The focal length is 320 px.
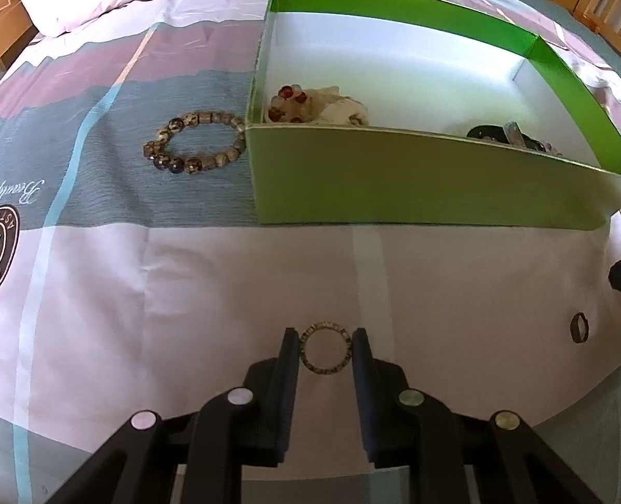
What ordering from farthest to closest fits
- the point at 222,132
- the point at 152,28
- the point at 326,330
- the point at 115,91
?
the point at 152,28
the point at 115,91
the point at 222,132
the point at 326,330

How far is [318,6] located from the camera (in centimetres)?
22.1

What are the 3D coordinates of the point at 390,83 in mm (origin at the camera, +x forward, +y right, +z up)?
(243, 68, 147)

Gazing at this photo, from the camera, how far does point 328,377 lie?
0.469 feet

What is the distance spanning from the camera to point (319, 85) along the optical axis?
0.234m

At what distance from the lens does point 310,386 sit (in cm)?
14.0

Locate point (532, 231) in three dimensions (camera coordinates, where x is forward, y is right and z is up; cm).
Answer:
(18.7, 15.8, 1.6)

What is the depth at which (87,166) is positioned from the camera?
0.186m

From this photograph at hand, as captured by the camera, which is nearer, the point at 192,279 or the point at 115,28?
the point at 192,279

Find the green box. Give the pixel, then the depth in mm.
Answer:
(427, 176), 139 mm

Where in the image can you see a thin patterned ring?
(326,352)

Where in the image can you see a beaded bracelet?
(194,142)

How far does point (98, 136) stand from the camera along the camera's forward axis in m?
0.200

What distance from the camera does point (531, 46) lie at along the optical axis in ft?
0.751

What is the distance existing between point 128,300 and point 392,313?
0.140 m

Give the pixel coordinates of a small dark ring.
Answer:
[579, 327]

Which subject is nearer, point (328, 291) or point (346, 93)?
point (328, 291)

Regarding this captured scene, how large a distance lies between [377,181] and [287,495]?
0.506 feet

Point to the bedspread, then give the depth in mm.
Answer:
(219, 290), 157 mm

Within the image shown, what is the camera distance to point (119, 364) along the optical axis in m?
0.135

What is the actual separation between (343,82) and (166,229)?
0.181 meters

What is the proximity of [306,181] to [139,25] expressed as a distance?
1.242 ft
